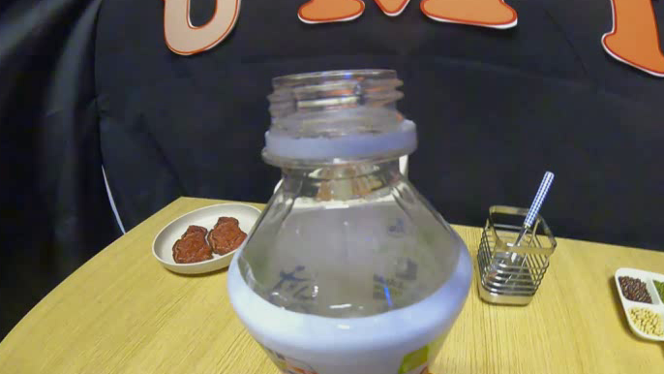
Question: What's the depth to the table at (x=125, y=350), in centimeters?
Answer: Its depth is about 28.2 cm.

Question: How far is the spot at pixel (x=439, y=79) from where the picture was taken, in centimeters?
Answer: Close to 46.5 cm.

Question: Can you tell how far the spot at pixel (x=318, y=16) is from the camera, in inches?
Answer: That's 19.6 in.

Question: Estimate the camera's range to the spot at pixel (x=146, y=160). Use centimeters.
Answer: Roughly 83.8 cm.

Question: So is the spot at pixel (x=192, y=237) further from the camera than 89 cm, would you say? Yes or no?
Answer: no

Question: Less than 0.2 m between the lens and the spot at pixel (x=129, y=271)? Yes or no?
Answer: no

